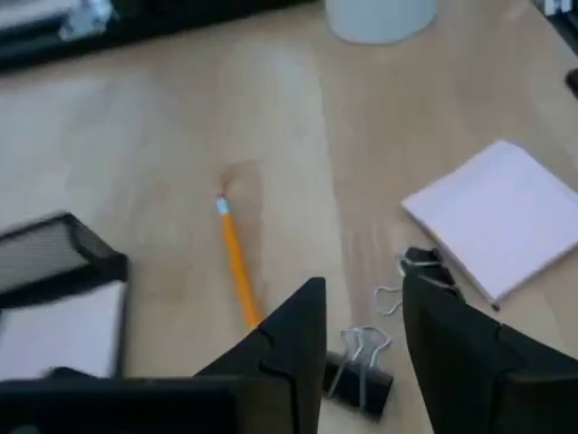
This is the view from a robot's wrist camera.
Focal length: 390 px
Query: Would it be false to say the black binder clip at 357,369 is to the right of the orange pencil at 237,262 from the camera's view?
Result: no
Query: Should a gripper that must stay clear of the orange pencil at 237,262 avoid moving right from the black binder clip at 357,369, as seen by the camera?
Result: no
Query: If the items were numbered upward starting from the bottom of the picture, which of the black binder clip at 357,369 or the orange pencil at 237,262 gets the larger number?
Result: the orange pencil
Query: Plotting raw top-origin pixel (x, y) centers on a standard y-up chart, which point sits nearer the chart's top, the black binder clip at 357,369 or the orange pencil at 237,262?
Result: the black binder clip
